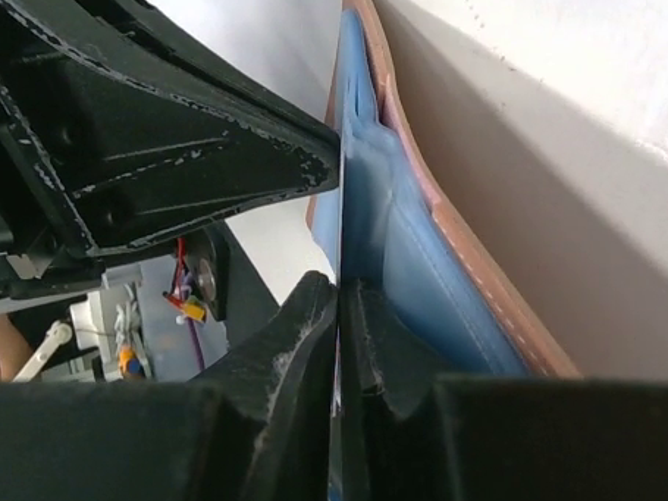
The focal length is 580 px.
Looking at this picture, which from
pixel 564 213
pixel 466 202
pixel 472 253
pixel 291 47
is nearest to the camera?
pixel 472 253

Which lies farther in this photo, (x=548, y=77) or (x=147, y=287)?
(x=147, y=287)

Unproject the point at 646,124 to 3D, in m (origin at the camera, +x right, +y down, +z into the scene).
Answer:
(0.056, -0.023, 0.100)

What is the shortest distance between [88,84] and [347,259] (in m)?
0.088

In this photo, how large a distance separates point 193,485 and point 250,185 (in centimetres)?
15.4

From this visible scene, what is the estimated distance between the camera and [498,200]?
0.454 ft

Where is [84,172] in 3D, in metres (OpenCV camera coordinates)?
(-0.074, -0.023, 0.171)

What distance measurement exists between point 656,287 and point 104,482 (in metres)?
0.104

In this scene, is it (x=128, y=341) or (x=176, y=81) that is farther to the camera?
(x=128, y=341)

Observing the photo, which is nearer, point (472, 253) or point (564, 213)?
point (472, 253)

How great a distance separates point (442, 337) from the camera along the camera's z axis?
0.105 m

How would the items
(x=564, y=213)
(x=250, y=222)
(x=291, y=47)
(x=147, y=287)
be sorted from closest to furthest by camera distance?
(x=564, y=213)
(x=291, y=47)
(x=250, y=222)
(x=147, y=287)

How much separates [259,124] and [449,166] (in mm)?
58

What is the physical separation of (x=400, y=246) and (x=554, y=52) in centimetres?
5.1

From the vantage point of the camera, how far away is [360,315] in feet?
0.360

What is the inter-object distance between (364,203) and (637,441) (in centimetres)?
10.5

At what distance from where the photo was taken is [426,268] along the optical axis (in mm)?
112

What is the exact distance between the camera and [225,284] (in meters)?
0.386

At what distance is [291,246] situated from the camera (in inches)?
10.63

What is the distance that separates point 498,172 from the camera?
0.448ft

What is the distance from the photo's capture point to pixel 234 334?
39.9 cm

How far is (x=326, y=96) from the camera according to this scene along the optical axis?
0.204 metres

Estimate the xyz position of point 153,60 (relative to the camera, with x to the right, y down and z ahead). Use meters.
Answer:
(-0.051, -0.053, 0.159)
